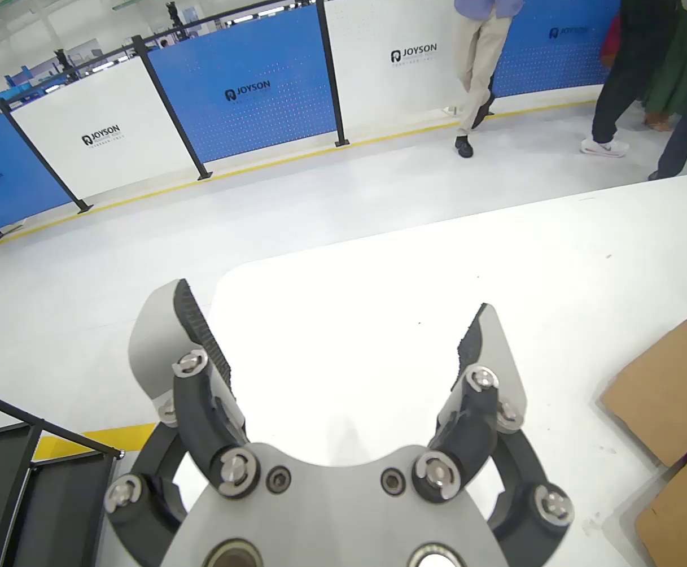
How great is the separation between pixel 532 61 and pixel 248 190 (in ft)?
8.451

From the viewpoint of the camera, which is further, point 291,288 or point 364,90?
point 364,90

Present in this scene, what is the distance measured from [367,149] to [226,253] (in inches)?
62.16

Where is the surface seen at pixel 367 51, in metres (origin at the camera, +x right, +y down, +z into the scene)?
(0.190, -1.853, 2.142)

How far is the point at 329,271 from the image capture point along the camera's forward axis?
16.31 inches

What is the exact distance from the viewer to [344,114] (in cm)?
242.3

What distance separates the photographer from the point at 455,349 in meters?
0.298

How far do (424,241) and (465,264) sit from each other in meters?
0.074

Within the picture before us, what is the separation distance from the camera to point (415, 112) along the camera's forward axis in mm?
2500

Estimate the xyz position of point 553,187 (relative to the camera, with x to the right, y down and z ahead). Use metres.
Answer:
(1.289, -0.589, 1.657)

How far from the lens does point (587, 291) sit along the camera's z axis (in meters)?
0.322

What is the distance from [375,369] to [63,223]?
370.1 centimetres

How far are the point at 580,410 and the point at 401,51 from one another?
109.78 inches

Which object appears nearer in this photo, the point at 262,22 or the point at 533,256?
the point at 533,256

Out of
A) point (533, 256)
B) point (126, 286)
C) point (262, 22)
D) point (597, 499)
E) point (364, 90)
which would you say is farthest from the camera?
point (364, 90)

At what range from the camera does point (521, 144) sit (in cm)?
208.7

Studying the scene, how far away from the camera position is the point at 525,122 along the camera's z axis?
2335 mm

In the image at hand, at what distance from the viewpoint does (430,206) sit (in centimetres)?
170.8

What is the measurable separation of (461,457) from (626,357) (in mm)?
325

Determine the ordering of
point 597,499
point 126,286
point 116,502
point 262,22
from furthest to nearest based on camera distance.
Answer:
point 262,22 > point 126,286 > point 597,499 > point 116,502

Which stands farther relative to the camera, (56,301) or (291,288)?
(56,301)

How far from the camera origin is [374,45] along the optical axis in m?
2.122

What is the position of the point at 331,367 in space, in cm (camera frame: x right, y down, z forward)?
(-1.4, 9.6, 30.5)
